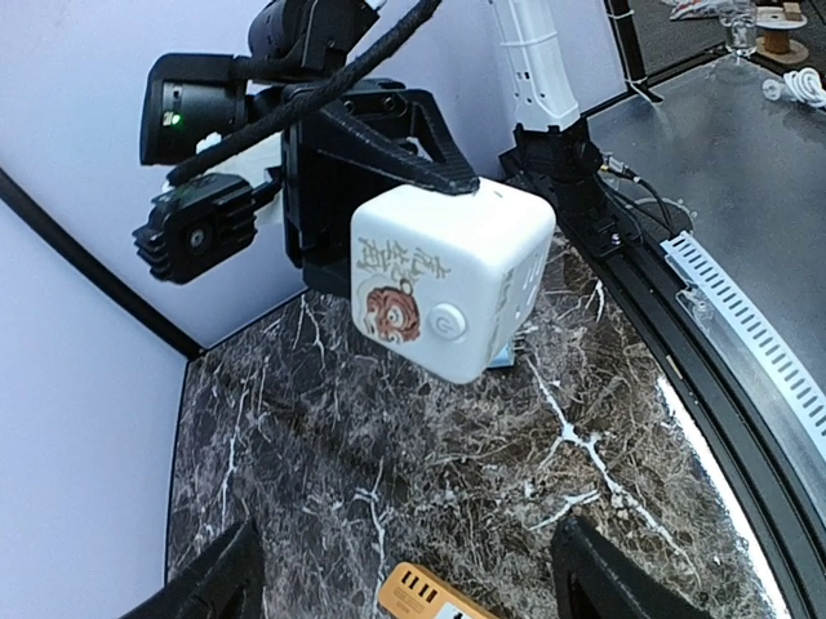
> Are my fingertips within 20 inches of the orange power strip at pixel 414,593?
yes
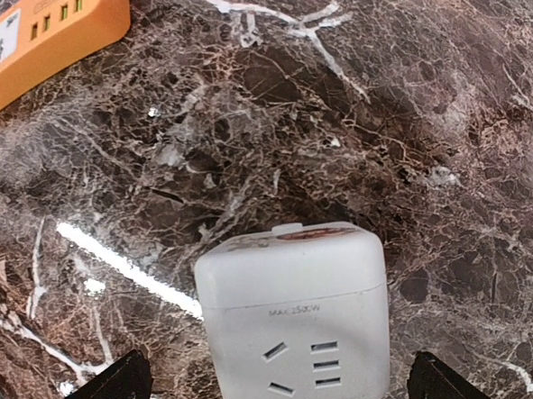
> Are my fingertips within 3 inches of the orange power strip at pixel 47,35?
no
